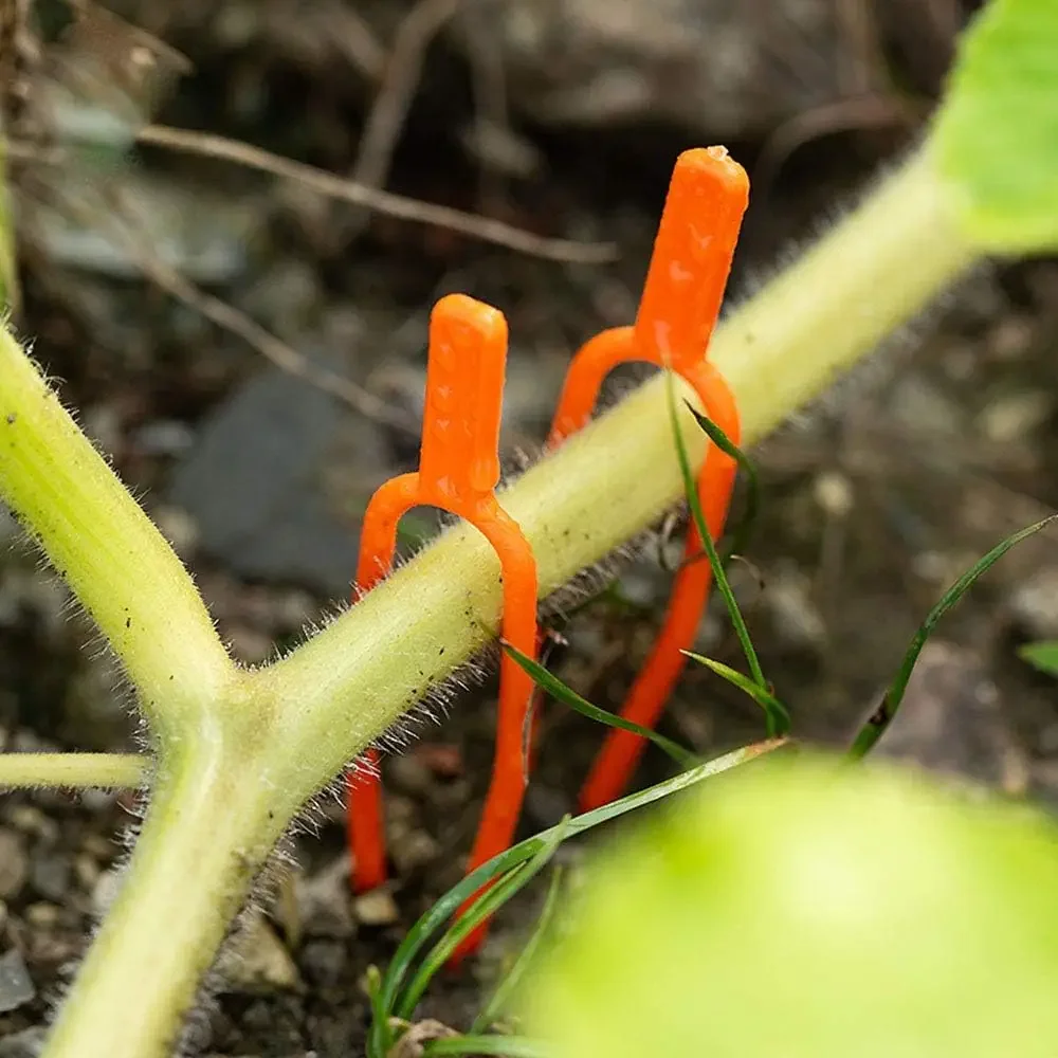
the orange plastic stake @ (471,500) or the dry stick @ (378,197) farther away	the dry stick
width of the orange plastic stake @ (471,500)	0.9 inches
the small pebble @ (257,962) width	0.4 inches
range to the gray stone @ (270,486)	15.3 inches
width (the gray stone @ (270,486))	1.5 inches
the dry stick @ (378,197) major axis length	3.1 inches
the thick green stem @ (626,468) measured width	0.6 inches
